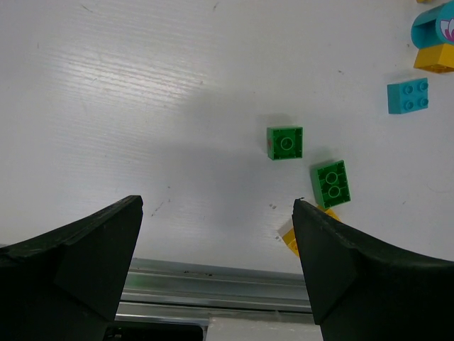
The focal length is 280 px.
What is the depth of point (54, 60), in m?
0.258
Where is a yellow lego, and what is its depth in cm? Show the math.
Position in the image: (435, 60)
Endpoints: (434, 46), (434, 72)
Size in pixels = 72 − 46 = 26 px
Real size ≈ 2.7 cm
Distance from the camera = focal length × real size / size in pixels = 280 × 2.7 / 26 = 29.1 cm
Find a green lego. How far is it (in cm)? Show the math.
Position in the image: (284, 140)
Endpoints: (267, 143), (302, 143)
Size in pixels = 302 − 267 = 35 px
Real size ≈ 3.5 cm
Distance from the camera = focal length × real size / size in pixels = 280 × 3.5 / 35 = 28.0 cm
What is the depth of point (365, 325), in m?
0.073
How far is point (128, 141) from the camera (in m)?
0.283
